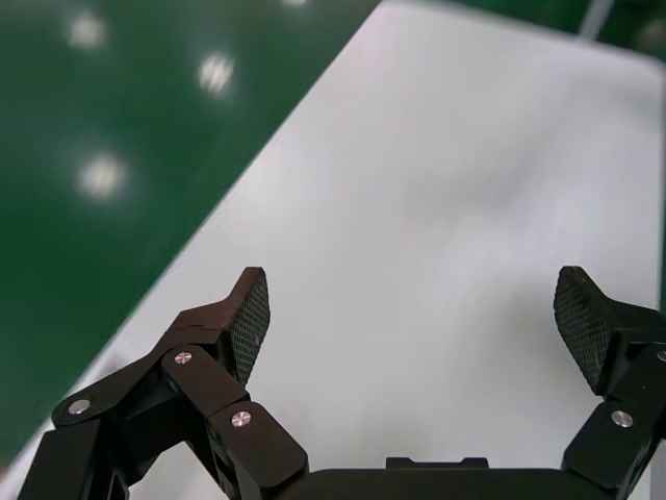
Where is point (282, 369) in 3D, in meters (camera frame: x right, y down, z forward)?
(-0.052, 0.124, 0.477)

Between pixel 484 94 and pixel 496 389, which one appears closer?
pixel 496 389

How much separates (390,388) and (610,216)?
0.394 m

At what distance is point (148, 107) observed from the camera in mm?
648

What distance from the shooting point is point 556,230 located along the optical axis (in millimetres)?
580

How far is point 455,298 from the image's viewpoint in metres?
0.530

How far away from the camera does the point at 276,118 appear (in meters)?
0.655

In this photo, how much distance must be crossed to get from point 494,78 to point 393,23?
0.201m

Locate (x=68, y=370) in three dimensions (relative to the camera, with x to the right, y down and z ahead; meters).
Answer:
(-0.262, 0.120, 0.472)

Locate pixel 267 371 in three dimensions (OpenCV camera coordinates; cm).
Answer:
(-6.6, 12.6, 47.6)

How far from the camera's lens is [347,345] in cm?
49.2

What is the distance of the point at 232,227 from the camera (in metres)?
0.565

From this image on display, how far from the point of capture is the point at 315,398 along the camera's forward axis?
0.463 m

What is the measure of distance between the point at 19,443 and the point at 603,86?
90.9 cm

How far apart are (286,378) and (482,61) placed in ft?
1.975

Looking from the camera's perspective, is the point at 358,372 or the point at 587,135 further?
the point at 587,135

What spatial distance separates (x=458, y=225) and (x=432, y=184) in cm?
7.0

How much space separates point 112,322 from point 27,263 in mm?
123

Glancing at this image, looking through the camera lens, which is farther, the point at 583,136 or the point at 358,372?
the point at 583,136

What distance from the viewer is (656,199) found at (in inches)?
23.84

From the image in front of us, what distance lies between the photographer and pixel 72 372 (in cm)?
47.1
